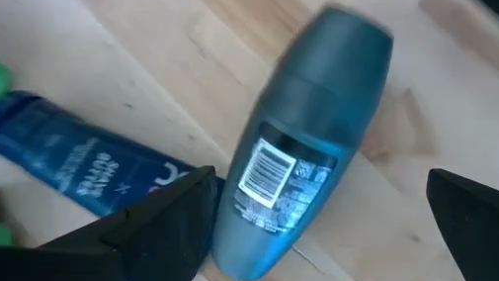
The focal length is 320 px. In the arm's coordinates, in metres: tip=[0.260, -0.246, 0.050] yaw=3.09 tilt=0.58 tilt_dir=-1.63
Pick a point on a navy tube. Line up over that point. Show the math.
Navy tube: pixel (69, 161)
Going straight down, the gripper lands at: (314, 187)
Offset right in the image: about -0.108 m
Offset up in the image: about 0.009 m
Image right, in the arm's axes = (cos(yaw), sin(yaw)) = (cos(3.09), sin(3.09)) = (-0.999, 0.052)
Image up, in the arm's axes = (-sin(yaw), cos(yaw)) = (-0.052, -0.999)
Move = offset right * image right + offset up * image up = -0.108 * (-0.999, 0.052) + 0.009 * (-0.052, -0.999) = (0.107, -0.015) m
Goal = tip + move = (0.260, -0.246) + (0.107, -0.015) = (0.367, -0.261) m
Distance to move = sqrt(0.107^2 + (-0.015)^2) = 0.108 m
Lined up to begin with (within 0.02 m)? 0.108 >= 0.02, so no
